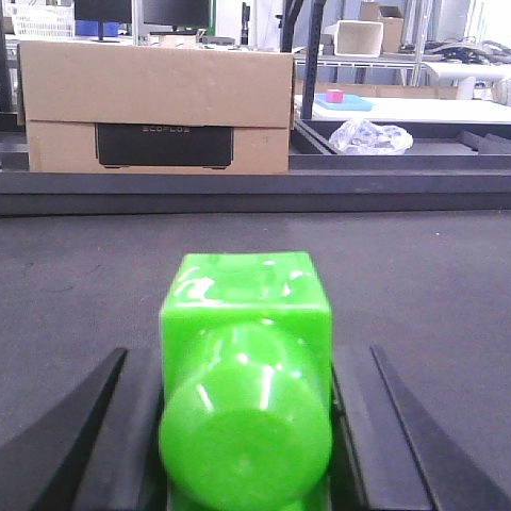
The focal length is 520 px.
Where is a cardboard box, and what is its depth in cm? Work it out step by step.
Location: (110, 109)
Edges: (25, 106), (291, 110)
Apparent size = √((291 − 25)² + (110 − 106)²) = 266 px
Physical size ≈ 44.5 cm
Depth = focal length × physical size / apparent size = 520 × 44.5 / 266 = 87.0 cm
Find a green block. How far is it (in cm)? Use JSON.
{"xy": [245, 433], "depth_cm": 8.1}
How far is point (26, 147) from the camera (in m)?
1.57
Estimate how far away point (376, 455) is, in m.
0.08
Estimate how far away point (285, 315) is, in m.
0.09
